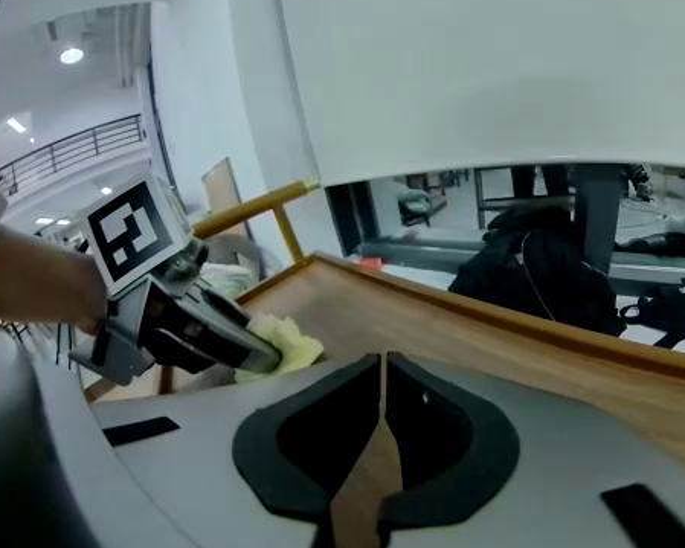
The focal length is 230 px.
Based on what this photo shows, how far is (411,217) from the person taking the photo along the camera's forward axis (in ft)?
4.744

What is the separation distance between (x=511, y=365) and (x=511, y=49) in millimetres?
549

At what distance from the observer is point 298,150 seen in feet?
2.611

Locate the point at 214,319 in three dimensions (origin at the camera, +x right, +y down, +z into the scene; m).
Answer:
(-0.100, 0.037, 0.175)

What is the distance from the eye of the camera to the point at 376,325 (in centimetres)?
22.5

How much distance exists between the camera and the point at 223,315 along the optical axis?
0.644ft

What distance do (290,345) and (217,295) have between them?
0.286 ft

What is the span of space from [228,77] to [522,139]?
969 millimetres

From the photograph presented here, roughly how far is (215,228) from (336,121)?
0.564 metres

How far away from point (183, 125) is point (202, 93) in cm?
64.3

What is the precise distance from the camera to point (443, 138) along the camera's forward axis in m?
0.451

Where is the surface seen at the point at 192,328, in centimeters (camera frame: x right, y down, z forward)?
(-11.4, 4.3, 16.6)

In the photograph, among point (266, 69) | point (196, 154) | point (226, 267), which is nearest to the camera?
point (266, 69)

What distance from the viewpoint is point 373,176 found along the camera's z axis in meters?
0.661

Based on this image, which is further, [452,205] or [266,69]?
[452,205]

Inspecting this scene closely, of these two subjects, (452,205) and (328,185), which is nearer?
(328,185)

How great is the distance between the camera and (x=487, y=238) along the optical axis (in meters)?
0.762

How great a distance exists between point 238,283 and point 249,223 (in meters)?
0.328

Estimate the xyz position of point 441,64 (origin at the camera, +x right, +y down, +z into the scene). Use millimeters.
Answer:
(205, -462, 359)

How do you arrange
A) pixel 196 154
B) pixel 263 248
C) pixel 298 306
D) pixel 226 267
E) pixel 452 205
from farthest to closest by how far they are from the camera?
pixel 452 205 → pixel 196 154 → pixel 263 248 → pixel 226 267 → pixel 298 306

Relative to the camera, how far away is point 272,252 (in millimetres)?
1008

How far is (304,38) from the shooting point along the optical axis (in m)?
0.565

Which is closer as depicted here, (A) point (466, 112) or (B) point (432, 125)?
(A) point (466, 112)
